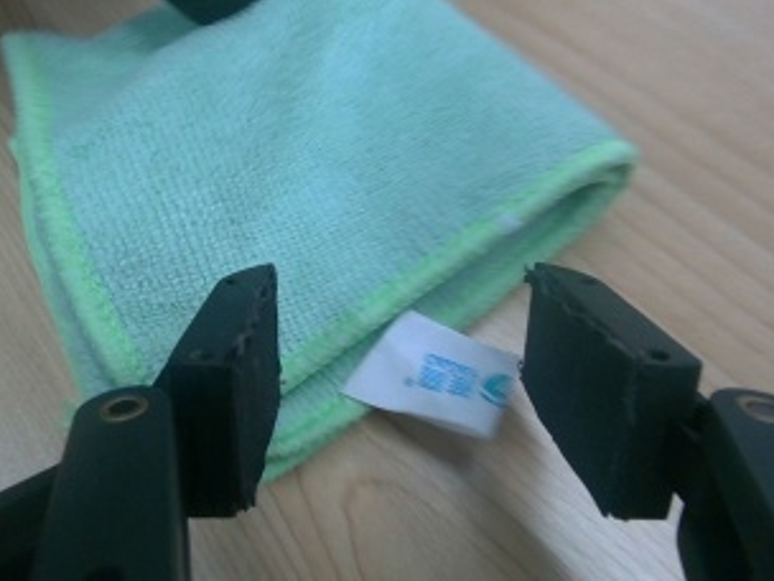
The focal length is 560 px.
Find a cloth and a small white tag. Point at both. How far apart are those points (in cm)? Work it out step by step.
Cloth: at (327, 138), depth ≈ 12.8 cm
Small white tag: at (434, 375), depth ≈ 11.4 cm
Offset in the image plane ≈ 5.7 cm
Depth offset = 12.8 - 11.4 = 1.4 cm
Distance = √(offset in the image plane² + depth offset²) = √(5.7² + 1.4²) = 5.9 cm
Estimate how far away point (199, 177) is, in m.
0.11
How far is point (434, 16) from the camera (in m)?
0.15
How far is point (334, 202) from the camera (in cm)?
11.8
